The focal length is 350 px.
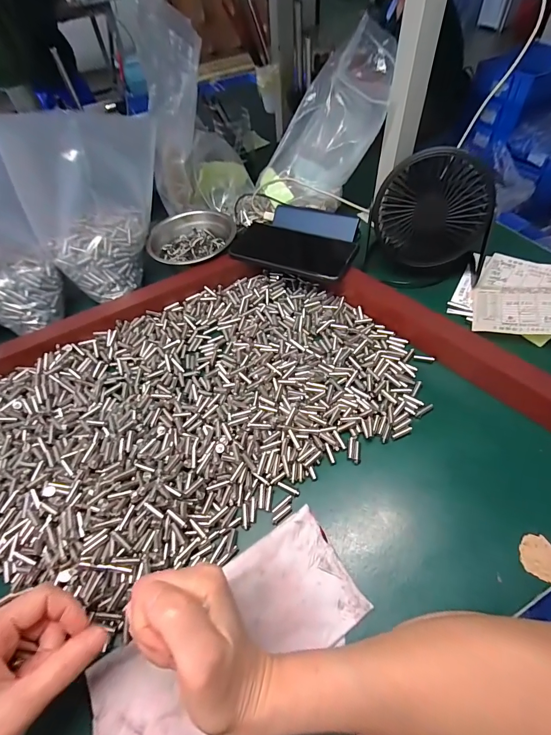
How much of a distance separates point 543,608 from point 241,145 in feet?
3.67

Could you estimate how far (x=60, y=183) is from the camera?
40.9cm

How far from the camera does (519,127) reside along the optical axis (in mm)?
1584

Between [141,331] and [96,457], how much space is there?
0.562 feet

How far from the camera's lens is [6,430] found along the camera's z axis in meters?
0.36

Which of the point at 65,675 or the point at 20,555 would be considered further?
the point at 20,555

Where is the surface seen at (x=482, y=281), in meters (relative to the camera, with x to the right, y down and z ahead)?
(0.264, -0.109, 0.444)

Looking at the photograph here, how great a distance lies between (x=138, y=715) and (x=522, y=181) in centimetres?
218.2

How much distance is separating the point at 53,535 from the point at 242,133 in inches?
25.13

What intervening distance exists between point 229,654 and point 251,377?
0.792 feet

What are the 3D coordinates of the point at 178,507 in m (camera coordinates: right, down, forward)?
(-0.083, 0.119, 0.296)

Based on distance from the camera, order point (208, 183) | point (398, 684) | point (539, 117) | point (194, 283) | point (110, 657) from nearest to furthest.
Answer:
1. point (398, 684)
2. point (110, 657)
3. point (194, 283)
4. point (208, 183)
5. point (539, 117)

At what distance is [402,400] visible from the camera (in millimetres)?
349

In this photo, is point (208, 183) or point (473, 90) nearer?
point (208, 183)

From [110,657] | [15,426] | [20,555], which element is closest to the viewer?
[110,657]

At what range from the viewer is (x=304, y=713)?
0.18 metres

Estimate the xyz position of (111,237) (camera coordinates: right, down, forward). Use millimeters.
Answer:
(-216, -172, 458)

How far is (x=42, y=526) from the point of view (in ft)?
0.97

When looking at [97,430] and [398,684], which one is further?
[97,430]

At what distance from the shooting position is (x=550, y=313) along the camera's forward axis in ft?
1.24

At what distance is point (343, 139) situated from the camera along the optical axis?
49.2cm

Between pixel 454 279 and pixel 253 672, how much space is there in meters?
0.46

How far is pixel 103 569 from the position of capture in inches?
10.79
